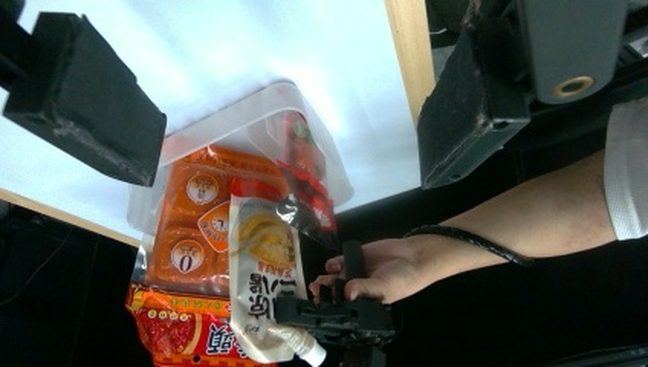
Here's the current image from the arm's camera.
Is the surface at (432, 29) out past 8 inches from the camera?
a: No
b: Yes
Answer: b: Yes
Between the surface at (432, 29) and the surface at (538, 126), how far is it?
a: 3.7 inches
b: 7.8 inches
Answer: b: 7.8 inches
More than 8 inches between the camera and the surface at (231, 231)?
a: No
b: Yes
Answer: b: Yes
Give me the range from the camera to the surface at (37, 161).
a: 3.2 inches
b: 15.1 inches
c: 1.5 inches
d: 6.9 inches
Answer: b: 15.1 inches
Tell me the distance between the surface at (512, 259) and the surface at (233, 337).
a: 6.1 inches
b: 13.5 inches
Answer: b: 13.5 inches
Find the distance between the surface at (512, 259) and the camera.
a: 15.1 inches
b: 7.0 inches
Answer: a: 15.1 inches
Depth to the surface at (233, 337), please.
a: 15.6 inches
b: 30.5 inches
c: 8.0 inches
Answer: a: 15.6 inches
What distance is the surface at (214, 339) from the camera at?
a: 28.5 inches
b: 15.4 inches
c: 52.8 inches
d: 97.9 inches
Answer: b: 15.4 inches
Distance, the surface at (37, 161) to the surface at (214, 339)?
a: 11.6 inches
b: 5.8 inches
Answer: a: 11.6 inches
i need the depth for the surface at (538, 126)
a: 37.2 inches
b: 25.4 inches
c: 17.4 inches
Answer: c: 17.4 inches
